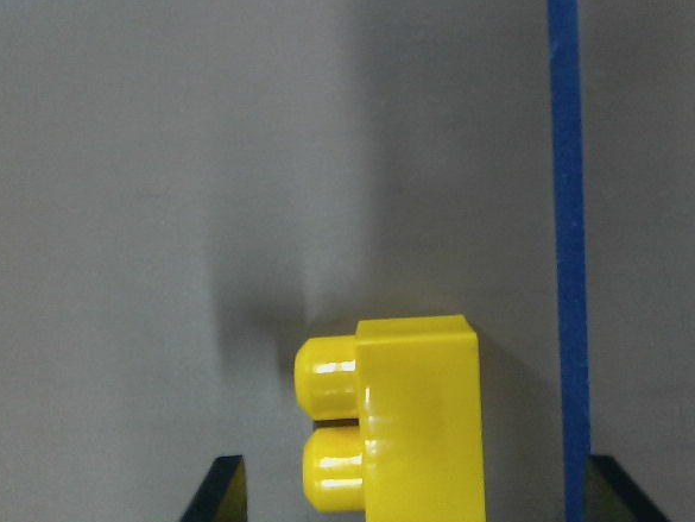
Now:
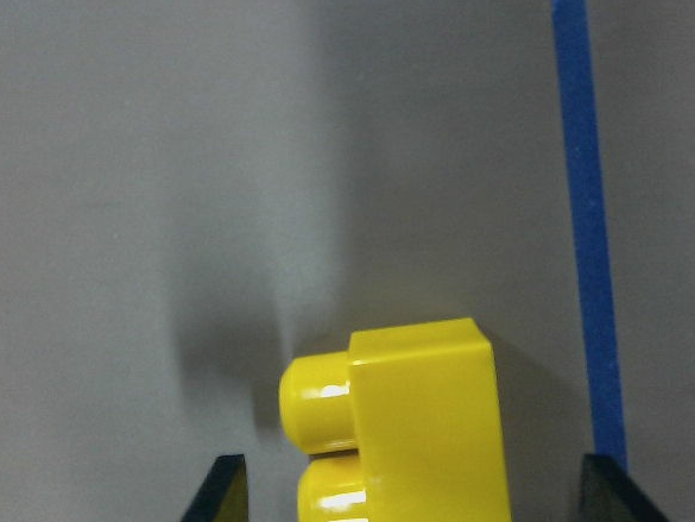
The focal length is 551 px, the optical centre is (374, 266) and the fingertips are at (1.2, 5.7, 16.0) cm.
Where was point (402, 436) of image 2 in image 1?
[396, 410]
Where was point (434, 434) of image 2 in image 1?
[423, 411]
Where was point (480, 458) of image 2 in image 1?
[462, 438]
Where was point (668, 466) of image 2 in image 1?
[627, 459]
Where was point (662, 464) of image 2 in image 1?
[622, 456]
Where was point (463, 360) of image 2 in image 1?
[453, 350]
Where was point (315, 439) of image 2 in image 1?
[322, 408]
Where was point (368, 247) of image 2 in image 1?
[380, 248]
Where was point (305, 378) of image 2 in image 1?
[318, 355]
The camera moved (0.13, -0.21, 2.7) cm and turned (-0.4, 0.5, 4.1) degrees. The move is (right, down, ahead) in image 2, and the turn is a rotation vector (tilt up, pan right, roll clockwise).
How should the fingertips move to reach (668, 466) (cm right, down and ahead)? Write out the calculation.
Same point in image 1: (627, 459)
Lens distortion: small
Corrected for the turn = (627, 459) rotated by (0.4, -0.5, -4.1) degrees = (634, 436)
Disparity in x = 634 - 668 = -34 px
Pixels from centre = 634 - 374 = 260 px
Depth = (focal length * move right - pixels from centre * move ahead) / disparity = (551 * 0.13 - 260 * 2.7) / (-34) = (71.63 - 702) / (-34) = -630.37 / (-34) = 18.5 cm
Right of the camera = (x - centre x) * depth / focal length = (668 - 374) * 18.5 / 551 = 9.9 cm
Down from the camera = (y - centre y) * depth / focal length = (466 - 266) * 18.5 / 551 = 6.7 cm
From the fingertips = (right, down, depth) - fingertips = (9.9, 6.7, 18.5) - (1.2, 5.7, 16.0) = (8.7, 1.0, 2.5) cm
Would the fingertips close on that exact spot? no
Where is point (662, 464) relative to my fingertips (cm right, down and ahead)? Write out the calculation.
Same point in image 1: (622, 456)
Lens distortion: small
Corrected for the turn = (622, 456) rotated by (0.4, -0.5, -4.1) degrees = (628, 433)
Disparity in x = 628 - 662 = -34 px
Pixels from centre = 628 - 374 = 254 px
Depth = (focal length * move right - pixels from centre * move ahead) / disparity = (551 * 0.13 - 254 * 2.7) / (-34) = (71.63 - 685.8) / (-34) = -614.17 / (-34) = 18.1 cm
Right of the camera = (x - centre x) * depth / focal length = (662 - 374) * 18.1 / 551 = 9.5 cm
Down from the camera = (y - centre y) * depth / focal length = (464 - 266) * 18.1 / 551 = 6.5 cm
From the fingertips = (right, down, depth) - fingertips = (9.5, 6.5, 18.1) - (1.2, 5.7, 16.0) = (8.3, 0.8, 2.1) cm
Would the fingertips close on that exact spot? no
